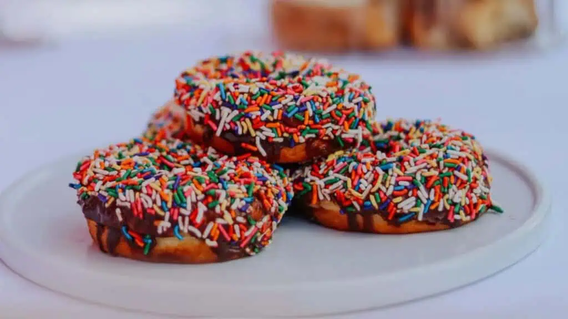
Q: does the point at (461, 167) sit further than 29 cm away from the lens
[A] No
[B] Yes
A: [B] Yes
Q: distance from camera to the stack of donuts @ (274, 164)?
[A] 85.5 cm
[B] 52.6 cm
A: [B] 52.6 cm
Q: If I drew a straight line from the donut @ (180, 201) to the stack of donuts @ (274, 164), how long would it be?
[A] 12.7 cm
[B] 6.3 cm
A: [B] 6.3 cm
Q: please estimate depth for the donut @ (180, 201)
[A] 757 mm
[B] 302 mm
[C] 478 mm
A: [C] 478 mm
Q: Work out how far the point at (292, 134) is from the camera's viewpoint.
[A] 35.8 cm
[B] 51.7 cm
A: [B] 51.7 cm
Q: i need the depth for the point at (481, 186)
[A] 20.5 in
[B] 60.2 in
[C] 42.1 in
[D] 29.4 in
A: [A] 20.5 in
